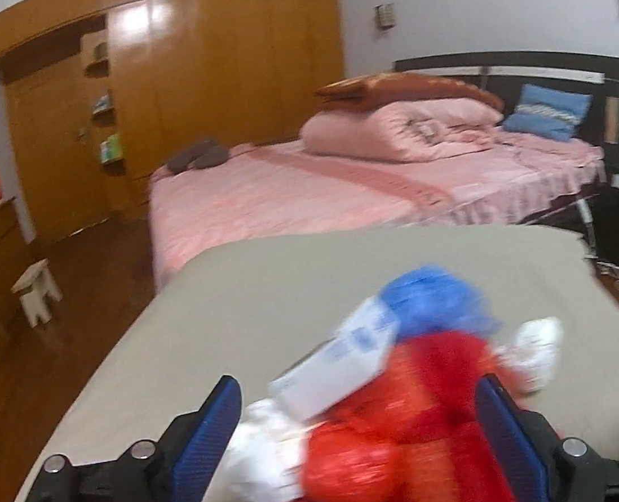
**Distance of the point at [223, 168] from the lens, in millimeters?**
1559 mm

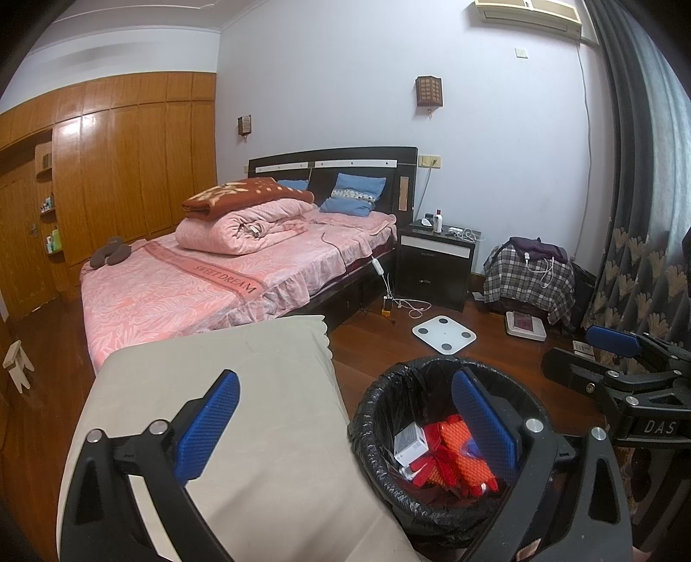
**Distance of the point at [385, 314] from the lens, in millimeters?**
1592 mm

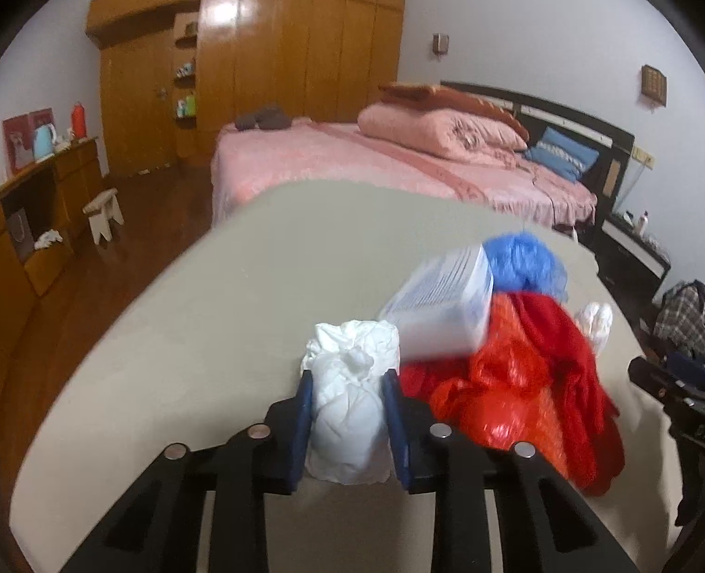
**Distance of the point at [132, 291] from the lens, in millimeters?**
1023 mm

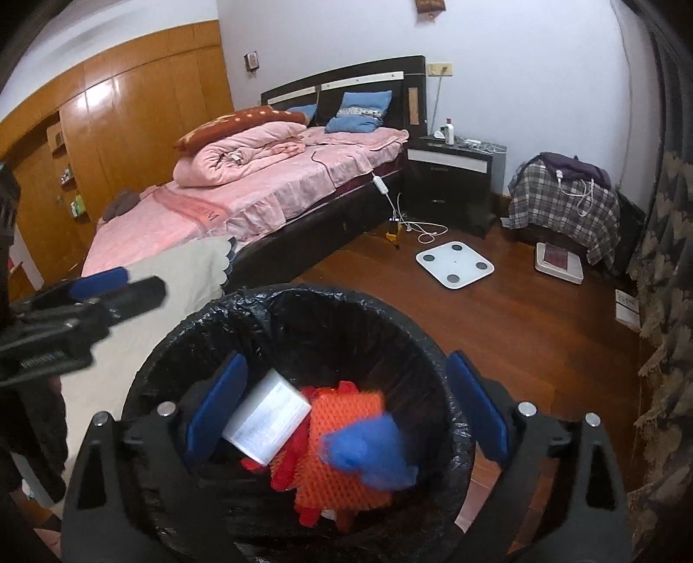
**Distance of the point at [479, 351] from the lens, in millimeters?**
773 mm

